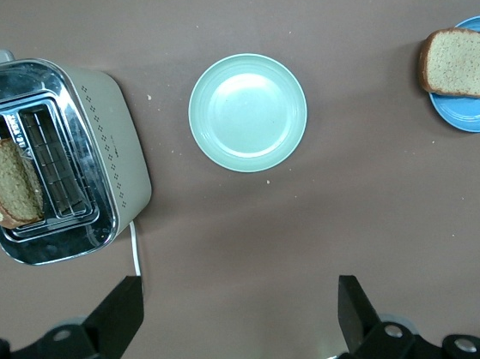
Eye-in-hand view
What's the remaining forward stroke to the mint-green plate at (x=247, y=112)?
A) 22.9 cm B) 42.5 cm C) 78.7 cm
B) 42.5 cm
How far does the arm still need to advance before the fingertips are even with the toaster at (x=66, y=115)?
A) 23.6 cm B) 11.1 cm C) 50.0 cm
A) 23.6 cm
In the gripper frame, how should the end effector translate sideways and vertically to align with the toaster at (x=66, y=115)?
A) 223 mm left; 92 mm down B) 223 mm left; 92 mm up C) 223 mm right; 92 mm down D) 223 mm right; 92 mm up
B) 223 mm left; 92 mm up
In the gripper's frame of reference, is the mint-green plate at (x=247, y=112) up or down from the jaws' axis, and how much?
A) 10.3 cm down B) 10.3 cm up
B) 10.3 cm up
